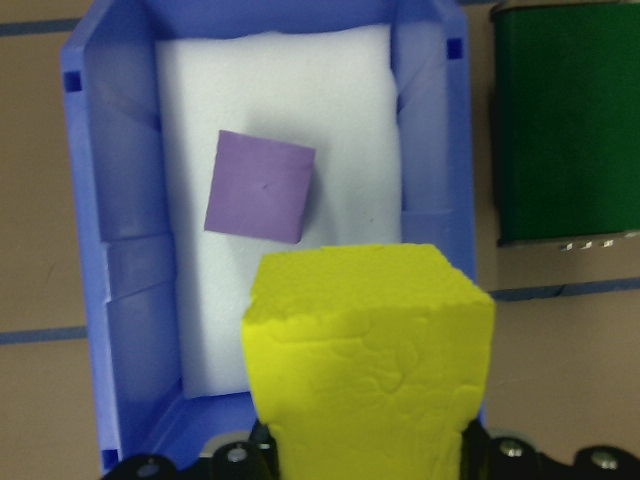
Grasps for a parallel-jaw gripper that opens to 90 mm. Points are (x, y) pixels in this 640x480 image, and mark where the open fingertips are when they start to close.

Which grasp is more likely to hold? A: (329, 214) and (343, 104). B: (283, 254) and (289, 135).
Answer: B

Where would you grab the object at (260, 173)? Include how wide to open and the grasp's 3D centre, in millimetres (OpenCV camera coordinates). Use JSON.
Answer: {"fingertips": [[204, 181], [323, 202]], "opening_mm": 80, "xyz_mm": [-40, -32, 309]}

